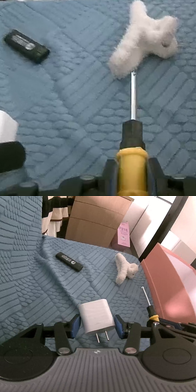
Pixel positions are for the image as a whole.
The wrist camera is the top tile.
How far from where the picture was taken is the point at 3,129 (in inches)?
7.55

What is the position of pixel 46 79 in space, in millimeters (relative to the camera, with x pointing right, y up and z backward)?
(-61, 21, -317)

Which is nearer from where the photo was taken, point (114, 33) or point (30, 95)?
point (30, 95)

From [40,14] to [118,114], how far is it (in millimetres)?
222

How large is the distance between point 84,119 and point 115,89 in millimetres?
47

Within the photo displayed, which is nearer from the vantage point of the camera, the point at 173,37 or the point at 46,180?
the point at 46,180

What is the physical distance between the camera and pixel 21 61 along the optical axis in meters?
0.345

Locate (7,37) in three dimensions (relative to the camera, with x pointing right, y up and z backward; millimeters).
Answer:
(-129, 84, -369)

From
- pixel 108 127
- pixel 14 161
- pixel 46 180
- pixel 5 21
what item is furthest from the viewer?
pixel 5 21

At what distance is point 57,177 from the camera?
243 millimetres

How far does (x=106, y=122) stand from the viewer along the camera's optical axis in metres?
0.270

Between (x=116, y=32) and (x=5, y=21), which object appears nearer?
(x=116, y=32)

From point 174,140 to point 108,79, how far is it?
0.101 meters

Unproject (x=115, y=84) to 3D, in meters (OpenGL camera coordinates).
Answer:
(0.019, 0.015, -0.295)

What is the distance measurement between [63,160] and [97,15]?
212 millimetres

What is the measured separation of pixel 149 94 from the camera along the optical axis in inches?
10.98

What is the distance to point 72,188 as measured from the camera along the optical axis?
8.8 cm

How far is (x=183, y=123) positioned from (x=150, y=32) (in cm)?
10.3

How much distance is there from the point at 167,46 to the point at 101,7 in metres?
0.139

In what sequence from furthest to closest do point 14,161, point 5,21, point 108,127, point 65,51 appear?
point 5,21, point 65,51, point 108,127, point 14,161

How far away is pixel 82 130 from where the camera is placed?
267 millimetres

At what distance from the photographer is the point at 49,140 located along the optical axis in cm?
26.9

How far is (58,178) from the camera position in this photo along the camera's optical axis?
0.794ft
